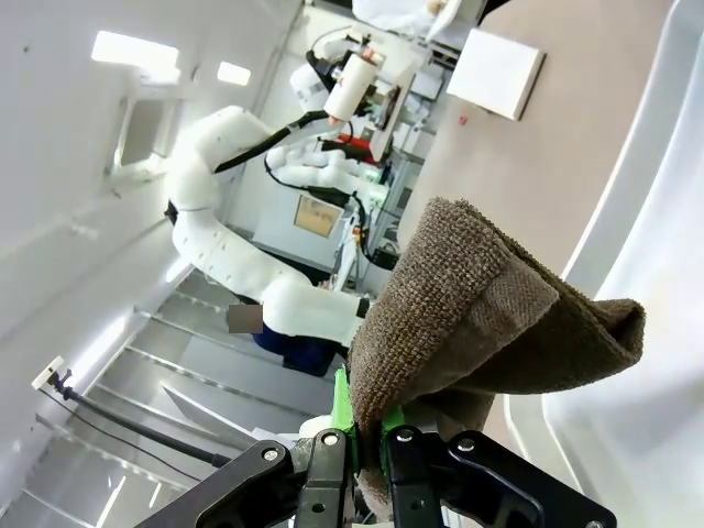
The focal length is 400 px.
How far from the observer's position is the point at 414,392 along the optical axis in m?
0.11

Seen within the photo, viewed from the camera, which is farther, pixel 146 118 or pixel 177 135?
pixel 177 135

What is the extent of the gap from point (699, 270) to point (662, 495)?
120 mm

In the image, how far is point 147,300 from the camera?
3810 mm

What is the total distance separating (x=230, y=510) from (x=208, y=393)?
3.72 meters

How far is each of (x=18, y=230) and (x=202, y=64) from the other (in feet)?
7.31

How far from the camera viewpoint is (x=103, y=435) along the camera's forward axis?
247.0 cm

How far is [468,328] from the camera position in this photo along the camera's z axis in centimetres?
10.0

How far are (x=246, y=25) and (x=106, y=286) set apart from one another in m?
2.93

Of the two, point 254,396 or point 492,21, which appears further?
point 254,396

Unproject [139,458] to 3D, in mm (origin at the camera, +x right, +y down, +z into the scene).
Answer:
(-1569, 1364, 2457)

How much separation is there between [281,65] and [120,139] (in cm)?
324.5

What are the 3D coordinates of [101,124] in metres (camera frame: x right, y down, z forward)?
(-1.590, -0.938, 2.089)

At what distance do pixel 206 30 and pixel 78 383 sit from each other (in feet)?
10.20

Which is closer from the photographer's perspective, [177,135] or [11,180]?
[11,180]

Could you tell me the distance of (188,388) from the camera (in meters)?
3.33

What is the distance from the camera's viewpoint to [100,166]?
2.26 meters

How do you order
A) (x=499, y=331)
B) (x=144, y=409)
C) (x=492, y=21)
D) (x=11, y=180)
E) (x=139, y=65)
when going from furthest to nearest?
(x=144, y=409) → (x=139, y=65) → (x=11, y=180) → (x=492, y=21) → (x=499, y=331)

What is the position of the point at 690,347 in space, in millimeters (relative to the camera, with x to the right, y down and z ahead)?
(175, 39, 153)

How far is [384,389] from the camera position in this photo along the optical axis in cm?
10.9

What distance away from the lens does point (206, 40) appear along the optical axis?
2926 millimetres

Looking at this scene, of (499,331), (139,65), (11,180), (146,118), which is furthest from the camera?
(146,118)

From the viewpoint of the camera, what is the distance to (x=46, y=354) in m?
2.16
